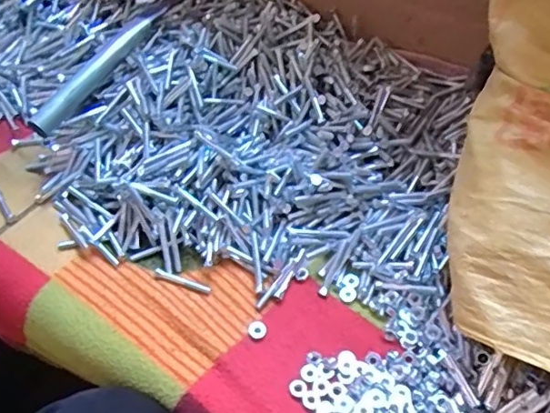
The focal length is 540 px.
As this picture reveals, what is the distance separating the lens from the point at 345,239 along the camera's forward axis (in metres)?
0.517

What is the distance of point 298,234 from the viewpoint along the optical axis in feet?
1.749

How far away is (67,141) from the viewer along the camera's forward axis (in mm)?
616

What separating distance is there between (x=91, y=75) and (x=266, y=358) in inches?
13.88

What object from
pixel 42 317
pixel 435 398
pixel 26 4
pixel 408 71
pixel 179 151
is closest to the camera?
pixel 435 398

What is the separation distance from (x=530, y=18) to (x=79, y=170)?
0.447 meters

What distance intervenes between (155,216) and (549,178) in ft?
1.165

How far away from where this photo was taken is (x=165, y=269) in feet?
1.723

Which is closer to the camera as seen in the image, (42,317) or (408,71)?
(42,317)

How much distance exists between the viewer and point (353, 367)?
45.5cm

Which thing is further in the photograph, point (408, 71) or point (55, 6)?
point (55, 6)

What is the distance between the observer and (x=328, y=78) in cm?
58.0

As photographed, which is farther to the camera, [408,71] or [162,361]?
[408,71]

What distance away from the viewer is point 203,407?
0.428 m

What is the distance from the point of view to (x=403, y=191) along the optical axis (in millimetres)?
539

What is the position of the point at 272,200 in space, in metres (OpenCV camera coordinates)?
(-0.003, -0.006, 0.532)

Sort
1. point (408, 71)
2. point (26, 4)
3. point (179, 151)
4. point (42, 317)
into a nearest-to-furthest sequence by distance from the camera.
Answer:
point (42, 317) < point (179, 151) < point (408, 71) < point (26, 4)

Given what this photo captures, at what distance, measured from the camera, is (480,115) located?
0.454 m

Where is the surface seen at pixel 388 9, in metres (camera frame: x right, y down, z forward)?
(0.131, -0.227, 0.619)

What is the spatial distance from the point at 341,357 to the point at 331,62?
1.036 ft

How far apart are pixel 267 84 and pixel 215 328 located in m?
0.279

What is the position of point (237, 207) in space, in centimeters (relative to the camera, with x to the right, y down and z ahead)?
(-3.7, 0.1, 53.4)

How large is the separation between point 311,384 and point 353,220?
0.167 m
